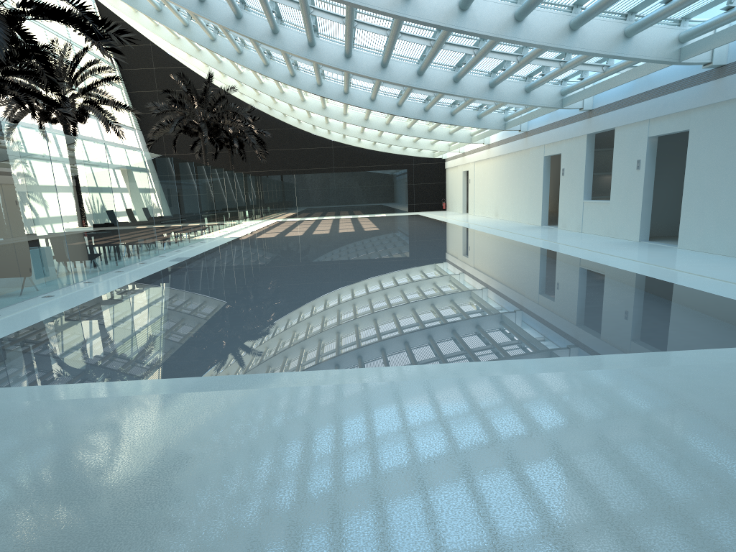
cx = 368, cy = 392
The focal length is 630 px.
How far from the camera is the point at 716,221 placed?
11444 mm

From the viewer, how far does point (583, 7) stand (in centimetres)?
1062

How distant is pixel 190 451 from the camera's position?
3602 mm

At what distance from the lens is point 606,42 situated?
1073 cm

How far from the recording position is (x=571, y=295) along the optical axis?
8.26m

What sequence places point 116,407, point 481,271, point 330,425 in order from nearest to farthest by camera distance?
point 330,425 < point 116,407 < point 481,271

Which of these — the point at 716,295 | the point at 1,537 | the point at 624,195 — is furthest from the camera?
the point at 624,195

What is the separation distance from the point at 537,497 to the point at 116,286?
10.3 meters

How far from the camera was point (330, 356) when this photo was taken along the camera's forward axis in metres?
5.74

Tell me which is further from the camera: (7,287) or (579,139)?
(579,139)

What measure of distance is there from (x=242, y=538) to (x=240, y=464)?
791 millimetres

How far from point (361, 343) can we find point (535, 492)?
351cm

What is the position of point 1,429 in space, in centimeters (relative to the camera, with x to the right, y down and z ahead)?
(-241, 24, 412)

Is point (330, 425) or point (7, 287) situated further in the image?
point (7, 287)

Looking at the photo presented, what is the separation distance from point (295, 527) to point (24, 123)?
2724 cm

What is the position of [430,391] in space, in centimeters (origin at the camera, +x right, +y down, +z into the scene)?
(45, -1, 448)

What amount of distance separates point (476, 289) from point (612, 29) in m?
5.56

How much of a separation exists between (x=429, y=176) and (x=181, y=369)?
38.2m

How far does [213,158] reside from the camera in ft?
127

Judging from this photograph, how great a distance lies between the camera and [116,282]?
11896mm

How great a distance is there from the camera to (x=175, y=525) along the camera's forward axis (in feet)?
9.16

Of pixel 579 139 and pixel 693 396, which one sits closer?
pixel 693 396

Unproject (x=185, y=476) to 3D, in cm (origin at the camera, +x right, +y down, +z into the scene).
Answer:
(-95, 44, 328)
